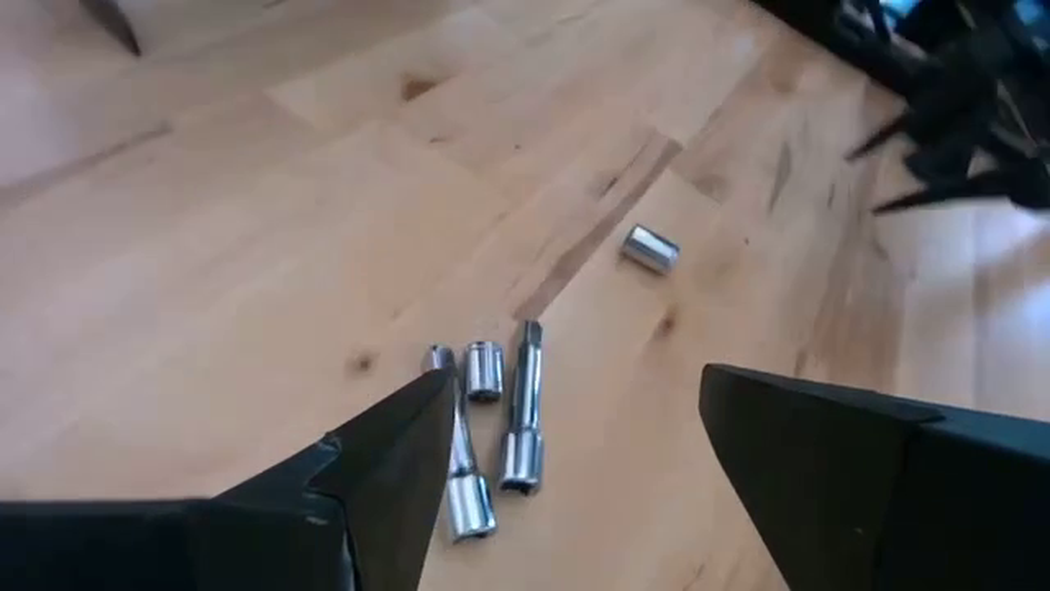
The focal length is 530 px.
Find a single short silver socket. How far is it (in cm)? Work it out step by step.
Pixel: (648, 250)
Endpoints: (625, 237), (675, 262)
Size in pixels = sqrt((675 - 625)**2 + (262 - 237)**2) = 56 px
True size ~ 2.8 cm
Depth = focal length * true size / size in pixels = 530 * 2.8 / 56 = 26.5 cm
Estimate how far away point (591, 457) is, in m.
0.20
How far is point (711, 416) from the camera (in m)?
0.10
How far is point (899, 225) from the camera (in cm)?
38.7
